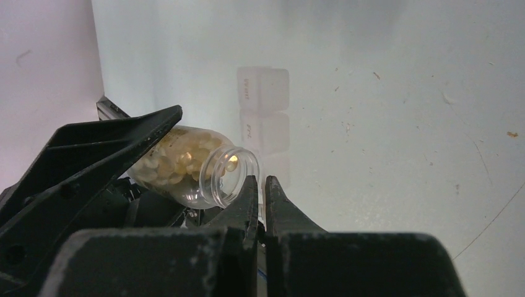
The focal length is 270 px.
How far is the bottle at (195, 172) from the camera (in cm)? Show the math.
Actual size ≈ 5.2 cm
Endpoints: (181, 203), (214, 131)
Apparent size = √((214 - 181)² + (203 - 131)²) = 79 px
Distance from the camera = focal length × actual size / apparent size = 270 × 5.2 / 79 = 17.8 cm
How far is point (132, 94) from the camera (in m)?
0.514
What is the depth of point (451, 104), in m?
0.193
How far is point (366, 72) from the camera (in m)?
0.224
